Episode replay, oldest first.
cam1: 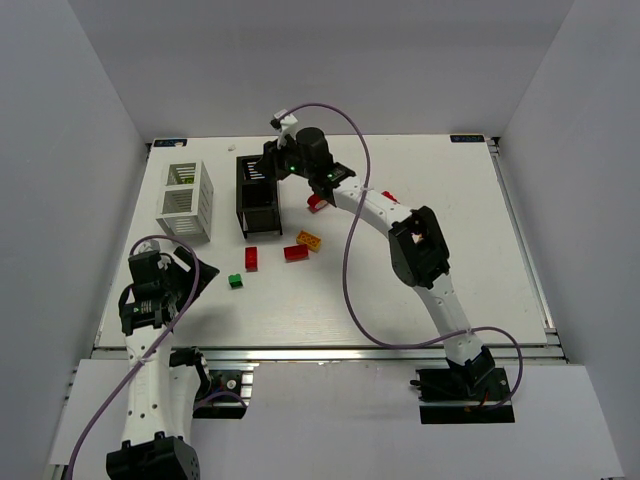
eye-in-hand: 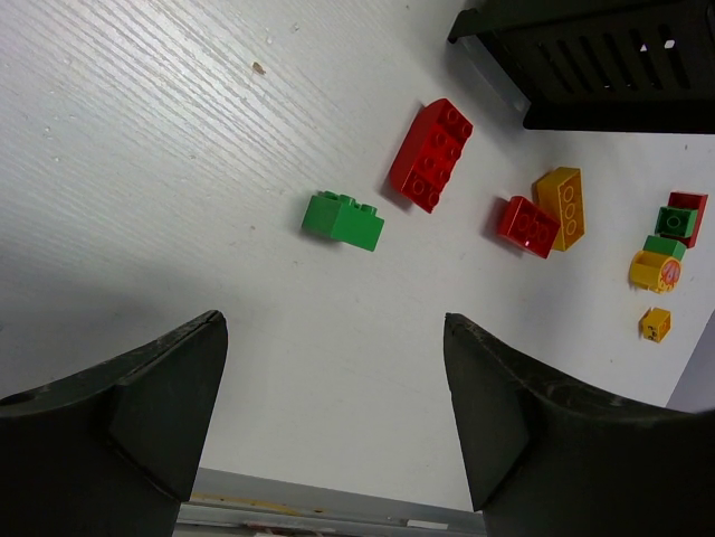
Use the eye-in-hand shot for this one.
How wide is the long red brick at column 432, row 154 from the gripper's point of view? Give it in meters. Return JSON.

{"result_m": 0.036}

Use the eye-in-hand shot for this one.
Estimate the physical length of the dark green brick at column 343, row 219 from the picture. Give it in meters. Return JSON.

{"result_m": 0.043}

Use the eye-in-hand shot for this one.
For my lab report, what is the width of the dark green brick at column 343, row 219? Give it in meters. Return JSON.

{"result_m": 0.024}

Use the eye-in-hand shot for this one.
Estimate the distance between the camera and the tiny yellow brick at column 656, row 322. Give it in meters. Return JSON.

{"result_m": 0.561}

